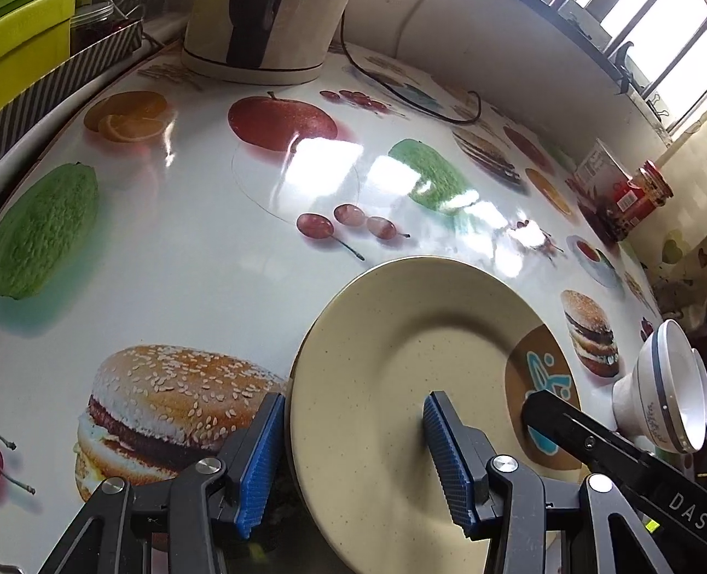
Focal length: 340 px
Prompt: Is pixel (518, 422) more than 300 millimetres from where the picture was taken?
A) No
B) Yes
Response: A) No

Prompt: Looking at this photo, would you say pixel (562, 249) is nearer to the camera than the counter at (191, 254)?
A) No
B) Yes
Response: A) No

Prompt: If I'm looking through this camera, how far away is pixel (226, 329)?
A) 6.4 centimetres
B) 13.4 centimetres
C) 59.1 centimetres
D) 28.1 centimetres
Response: B) 13.4 centimetres

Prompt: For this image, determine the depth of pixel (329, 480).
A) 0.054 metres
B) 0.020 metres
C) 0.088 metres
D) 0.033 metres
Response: C) 0.088 metres

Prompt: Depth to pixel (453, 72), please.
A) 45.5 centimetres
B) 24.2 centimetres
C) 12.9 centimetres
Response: A) 45.5 centimetres

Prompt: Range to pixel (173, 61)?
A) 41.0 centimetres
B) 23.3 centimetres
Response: B) 23.3 centimetres

